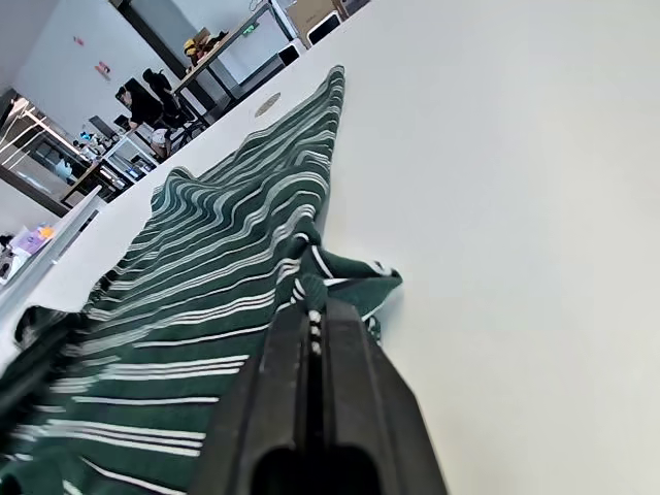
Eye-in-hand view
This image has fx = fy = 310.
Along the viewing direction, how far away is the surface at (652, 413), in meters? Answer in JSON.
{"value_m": 0.079}
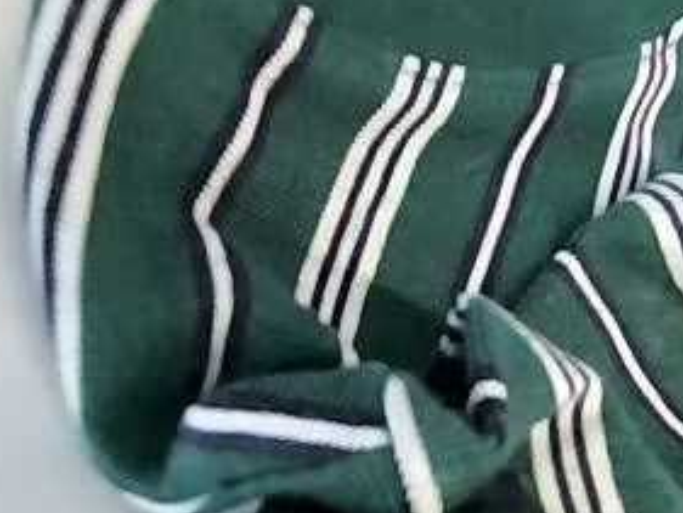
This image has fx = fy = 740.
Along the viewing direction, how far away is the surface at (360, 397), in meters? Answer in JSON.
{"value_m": 0.079}
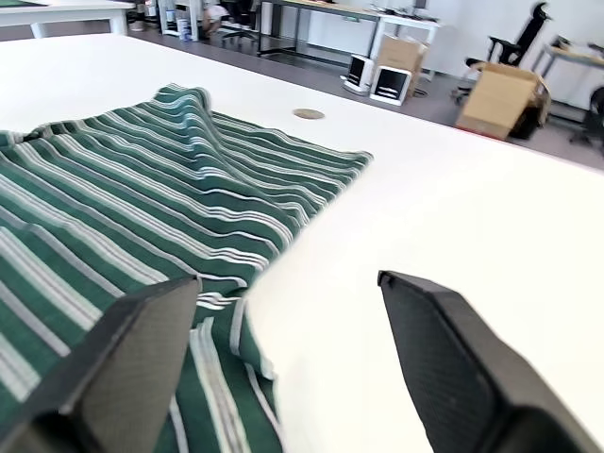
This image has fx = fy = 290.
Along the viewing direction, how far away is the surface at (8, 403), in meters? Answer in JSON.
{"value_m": 0.120}
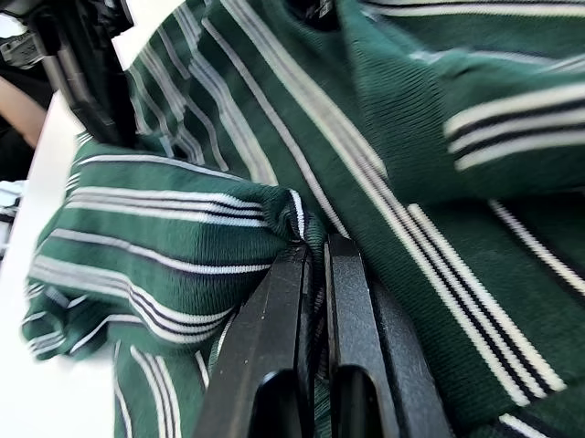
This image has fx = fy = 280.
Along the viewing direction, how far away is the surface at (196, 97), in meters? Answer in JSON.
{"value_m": 0.181}
